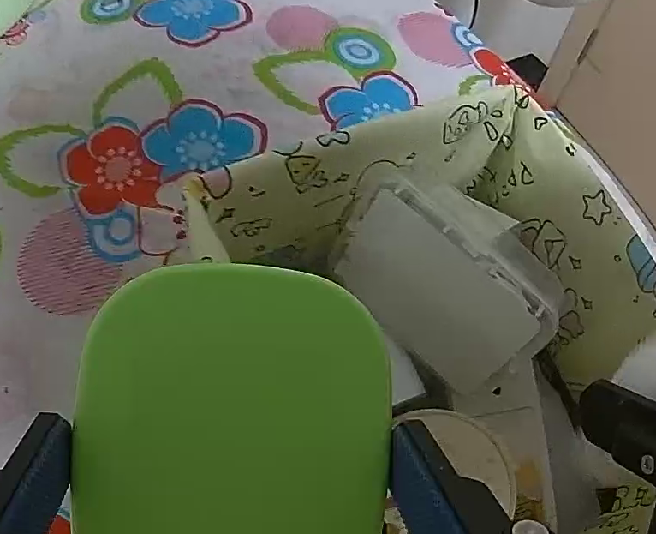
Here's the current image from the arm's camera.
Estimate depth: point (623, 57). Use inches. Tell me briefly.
Maybe 42 inches.

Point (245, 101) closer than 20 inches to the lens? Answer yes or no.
Yes.

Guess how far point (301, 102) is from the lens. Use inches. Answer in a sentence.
It's roughly 12 inches from the lens.

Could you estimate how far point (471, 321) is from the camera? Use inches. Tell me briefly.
Somewhere near 8 inches.

